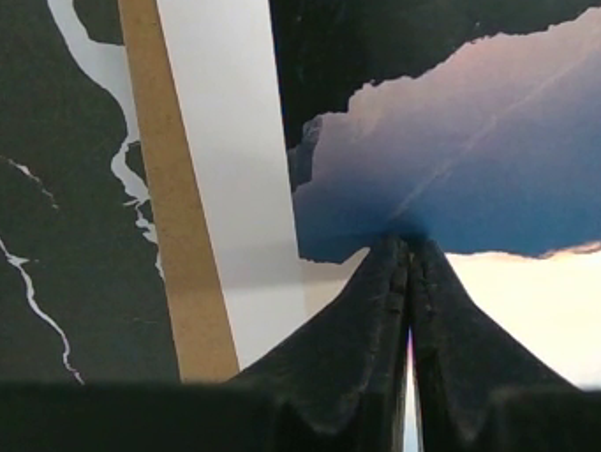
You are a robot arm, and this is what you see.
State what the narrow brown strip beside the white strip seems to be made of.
It seems to be made of fiberboard or a similar pressed wood material.
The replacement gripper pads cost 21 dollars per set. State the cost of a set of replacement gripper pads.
21 dollars
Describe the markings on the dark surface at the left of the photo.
It has pale, irregular vein-like streaks running across it.
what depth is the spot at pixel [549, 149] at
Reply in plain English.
The camera is 13.4 cm from the spot at pixel [549, 149].
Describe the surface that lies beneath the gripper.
It is a dark, marble-patterned surface with light veins and patches.
